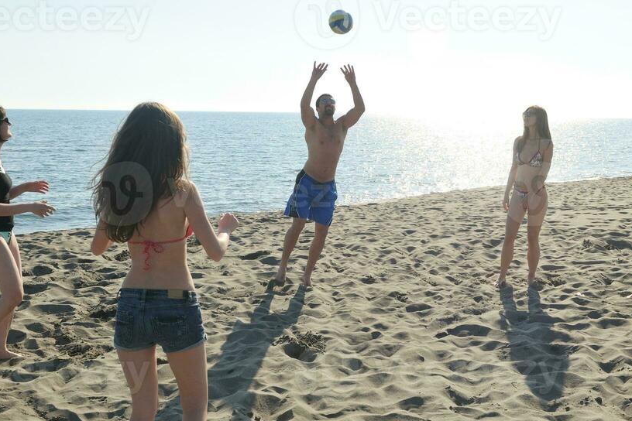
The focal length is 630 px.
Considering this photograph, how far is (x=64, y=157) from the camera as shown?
42853mm

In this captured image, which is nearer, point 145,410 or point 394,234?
point 145,410

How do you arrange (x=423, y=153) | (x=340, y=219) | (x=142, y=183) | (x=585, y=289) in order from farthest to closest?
(x=423, y=153) > (x=340, y=219) > (x=585, y=289) > (x=142, y=183)

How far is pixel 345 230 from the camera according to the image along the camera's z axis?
10.5 meters

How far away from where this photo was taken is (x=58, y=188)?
26.2m

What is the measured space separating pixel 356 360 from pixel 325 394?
67 centimetres

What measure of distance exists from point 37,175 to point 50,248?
25.1 meters

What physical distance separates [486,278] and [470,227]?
135 inches

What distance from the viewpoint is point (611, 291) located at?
6285mm

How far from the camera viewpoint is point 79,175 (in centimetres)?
3207

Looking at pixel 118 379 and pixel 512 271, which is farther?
pixel 512 271

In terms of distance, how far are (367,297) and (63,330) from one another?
9.37 feet

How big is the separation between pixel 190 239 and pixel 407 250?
3674 millimetres

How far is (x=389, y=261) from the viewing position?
26.5ft

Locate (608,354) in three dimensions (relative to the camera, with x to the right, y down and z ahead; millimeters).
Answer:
(2277, 1127, 4649)

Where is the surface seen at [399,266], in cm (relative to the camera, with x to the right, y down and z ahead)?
(106, 71, 779)

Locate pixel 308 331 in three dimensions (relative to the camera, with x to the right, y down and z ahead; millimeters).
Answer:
(-53, 1059, 5471)

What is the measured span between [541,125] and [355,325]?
2904 millimetres

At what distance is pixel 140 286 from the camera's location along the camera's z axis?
9.02 ft

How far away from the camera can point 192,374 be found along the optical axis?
2.82 metres

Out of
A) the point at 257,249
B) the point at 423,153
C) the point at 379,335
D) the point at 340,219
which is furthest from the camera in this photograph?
the point at 423,153

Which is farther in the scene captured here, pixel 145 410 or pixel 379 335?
pixel 379 335

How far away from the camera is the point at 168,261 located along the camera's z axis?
276 cm
